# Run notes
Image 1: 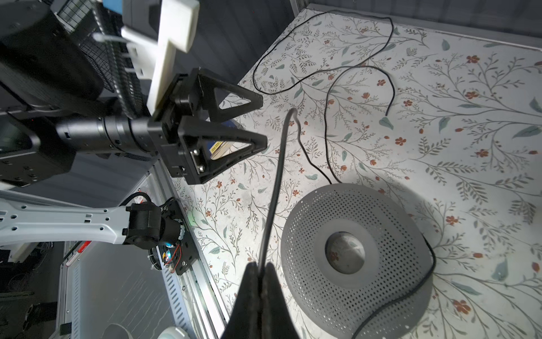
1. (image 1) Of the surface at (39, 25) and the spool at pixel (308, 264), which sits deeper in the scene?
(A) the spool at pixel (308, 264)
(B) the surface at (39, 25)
A
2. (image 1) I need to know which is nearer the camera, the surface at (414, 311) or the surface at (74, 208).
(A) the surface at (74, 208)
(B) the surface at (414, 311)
B
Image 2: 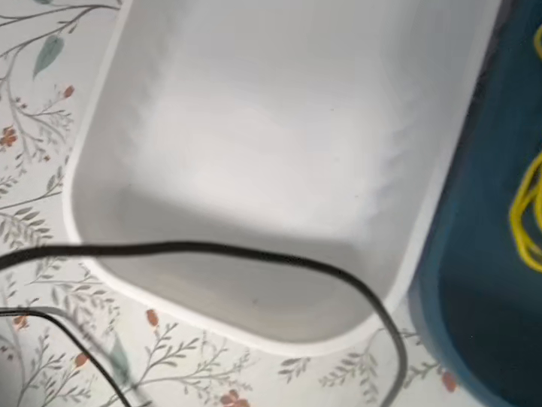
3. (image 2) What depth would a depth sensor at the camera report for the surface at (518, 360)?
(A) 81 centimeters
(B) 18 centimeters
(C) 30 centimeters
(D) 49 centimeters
C
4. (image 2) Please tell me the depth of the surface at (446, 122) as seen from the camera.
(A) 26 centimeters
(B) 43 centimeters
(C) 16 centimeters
A
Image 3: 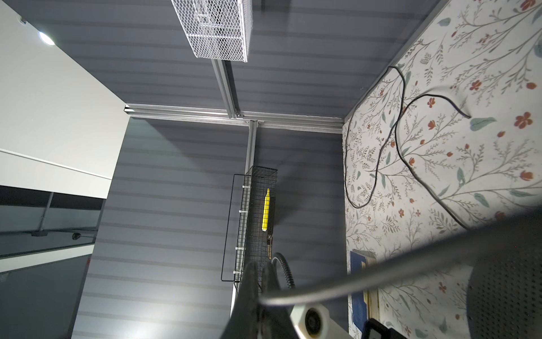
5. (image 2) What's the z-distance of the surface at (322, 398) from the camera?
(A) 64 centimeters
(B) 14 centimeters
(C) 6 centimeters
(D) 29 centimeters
D
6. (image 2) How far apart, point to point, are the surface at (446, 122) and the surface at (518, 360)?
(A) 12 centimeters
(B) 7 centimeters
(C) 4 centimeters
A
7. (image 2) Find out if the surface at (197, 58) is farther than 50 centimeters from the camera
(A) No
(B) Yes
A
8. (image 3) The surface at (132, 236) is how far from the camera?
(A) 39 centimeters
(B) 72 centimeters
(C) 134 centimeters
B
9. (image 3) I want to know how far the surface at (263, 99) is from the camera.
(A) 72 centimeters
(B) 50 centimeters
A
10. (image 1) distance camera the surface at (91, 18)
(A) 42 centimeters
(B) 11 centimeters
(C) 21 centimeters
A
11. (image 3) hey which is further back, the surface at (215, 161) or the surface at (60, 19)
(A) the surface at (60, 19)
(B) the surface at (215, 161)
B
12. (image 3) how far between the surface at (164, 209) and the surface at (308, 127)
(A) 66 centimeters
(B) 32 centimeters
A
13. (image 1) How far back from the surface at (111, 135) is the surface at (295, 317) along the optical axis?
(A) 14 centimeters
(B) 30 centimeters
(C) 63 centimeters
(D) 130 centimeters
A
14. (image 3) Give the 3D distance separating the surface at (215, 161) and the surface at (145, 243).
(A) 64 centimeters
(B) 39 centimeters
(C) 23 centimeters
B
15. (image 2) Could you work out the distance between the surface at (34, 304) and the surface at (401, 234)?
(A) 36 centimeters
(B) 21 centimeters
B
